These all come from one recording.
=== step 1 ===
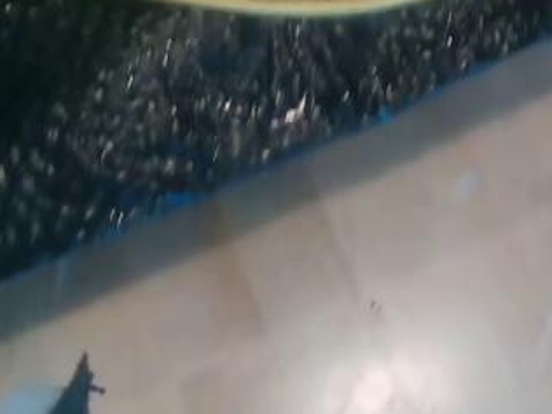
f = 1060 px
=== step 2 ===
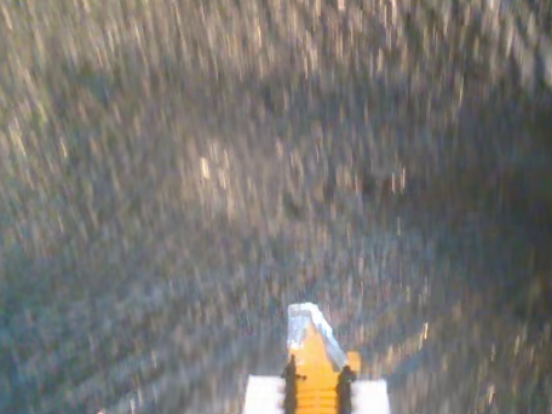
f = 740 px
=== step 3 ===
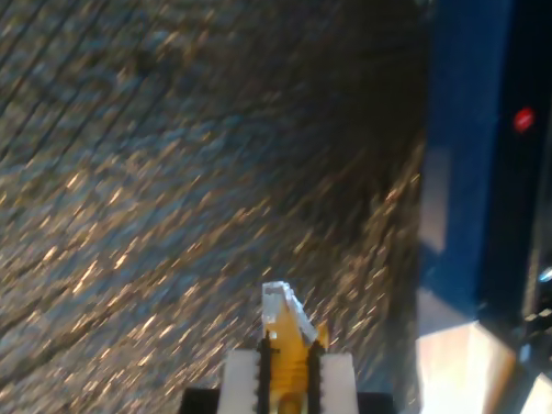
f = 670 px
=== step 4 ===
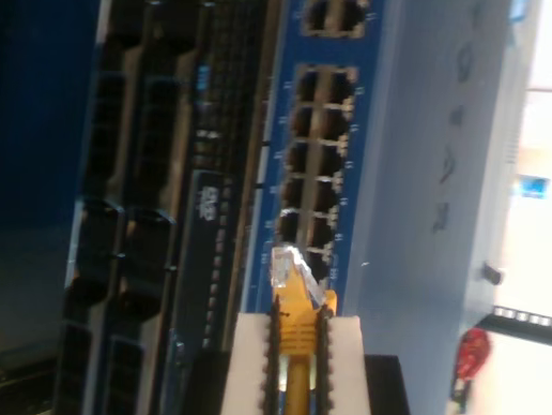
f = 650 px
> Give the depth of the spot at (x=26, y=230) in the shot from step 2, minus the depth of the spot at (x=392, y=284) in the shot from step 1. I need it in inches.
-4.3 in
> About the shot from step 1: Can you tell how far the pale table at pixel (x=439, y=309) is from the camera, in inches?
17.7 in
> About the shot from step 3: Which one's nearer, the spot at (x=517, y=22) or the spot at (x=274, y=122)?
the spot at (x=274, y=122)
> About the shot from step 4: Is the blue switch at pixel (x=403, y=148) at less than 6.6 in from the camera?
nope
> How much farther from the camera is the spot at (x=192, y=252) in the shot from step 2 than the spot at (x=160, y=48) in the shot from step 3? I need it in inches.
3.1 in
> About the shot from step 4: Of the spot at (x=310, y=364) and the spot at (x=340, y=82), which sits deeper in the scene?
the spot at (x=340, y=82)
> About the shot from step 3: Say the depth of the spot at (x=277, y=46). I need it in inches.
11.5 in
